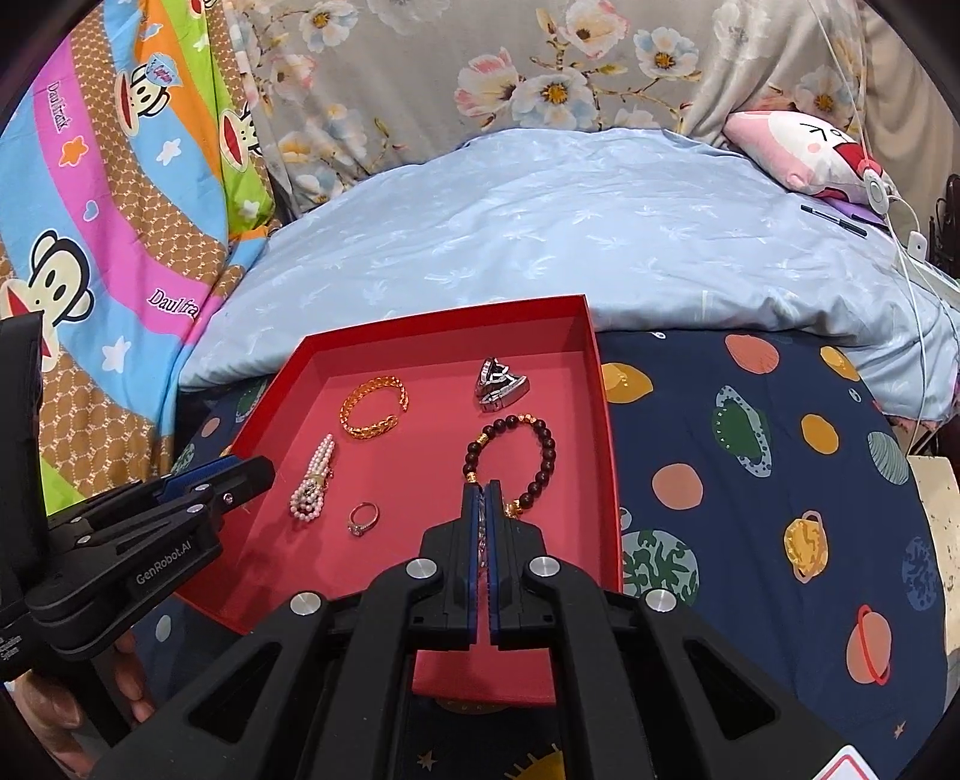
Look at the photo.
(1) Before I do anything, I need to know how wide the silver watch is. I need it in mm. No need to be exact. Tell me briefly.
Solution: Maybe 31 mm.
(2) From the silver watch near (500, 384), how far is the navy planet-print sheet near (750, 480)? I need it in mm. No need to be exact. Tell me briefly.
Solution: My estimate is 176 mm.
